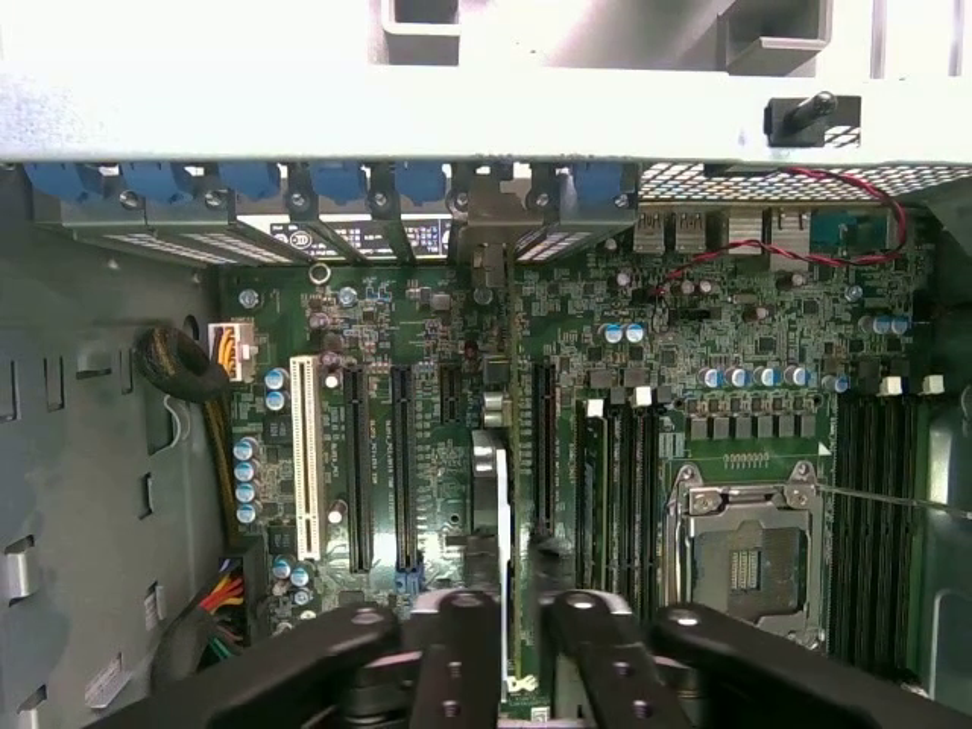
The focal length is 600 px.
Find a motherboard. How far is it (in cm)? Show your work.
Pixel: (670, 418)
Edge pixels: (238, 512), (912, 424)
Size in pixels = √((912 - 238)² + (512 - 424)²) = 680 px
Physical size ≈ 30.7 cm
Depth = focal length × physical size / size in pixels = 600 × 30.7 / 680 = 27.1 cm
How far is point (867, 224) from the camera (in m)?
0.26
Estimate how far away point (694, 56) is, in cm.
27.4
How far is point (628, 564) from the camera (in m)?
0.27
